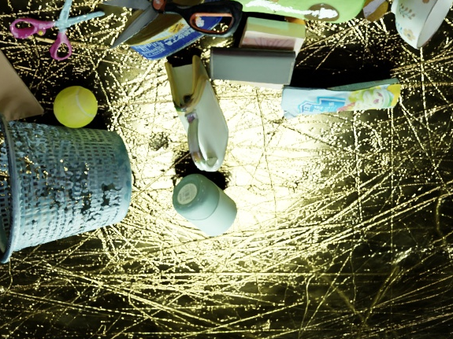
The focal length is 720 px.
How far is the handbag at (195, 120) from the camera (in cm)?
108.8
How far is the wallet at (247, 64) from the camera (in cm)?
105.2
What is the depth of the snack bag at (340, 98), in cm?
117.2
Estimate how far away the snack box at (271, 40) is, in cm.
106.7
